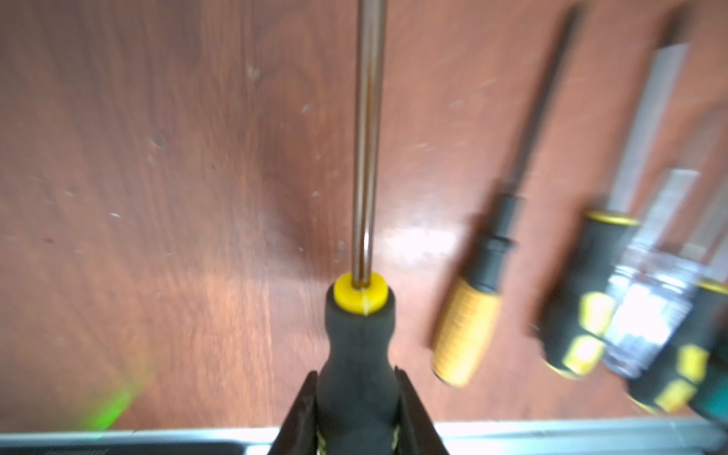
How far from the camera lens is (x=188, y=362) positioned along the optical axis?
0.145m

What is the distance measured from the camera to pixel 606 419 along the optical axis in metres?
0.203

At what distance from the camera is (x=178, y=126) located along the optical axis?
9.9 cm

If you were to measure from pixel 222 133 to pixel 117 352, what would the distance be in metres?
0.129

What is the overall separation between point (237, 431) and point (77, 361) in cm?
9.9

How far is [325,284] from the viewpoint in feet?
0.434

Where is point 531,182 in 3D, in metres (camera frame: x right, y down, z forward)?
(0.081, -0.023, 0.119)

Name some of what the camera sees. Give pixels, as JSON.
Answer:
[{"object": "screwdriver", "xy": [359, 334]}]

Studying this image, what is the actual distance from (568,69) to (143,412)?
0.909 feet

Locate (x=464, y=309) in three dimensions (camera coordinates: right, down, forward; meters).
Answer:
(0.052, 0.035, 0.126)

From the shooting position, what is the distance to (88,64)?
89mm

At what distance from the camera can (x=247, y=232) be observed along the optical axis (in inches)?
4.63

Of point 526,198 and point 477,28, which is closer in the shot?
point 477,28

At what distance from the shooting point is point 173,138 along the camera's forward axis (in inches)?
3.93

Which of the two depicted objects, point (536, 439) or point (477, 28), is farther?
point (536, 439)

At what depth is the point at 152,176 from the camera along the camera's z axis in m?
0.105

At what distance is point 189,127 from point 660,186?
0.708 feet

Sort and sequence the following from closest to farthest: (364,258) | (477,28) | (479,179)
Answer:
(364,258)
(477,28)
(479,179)
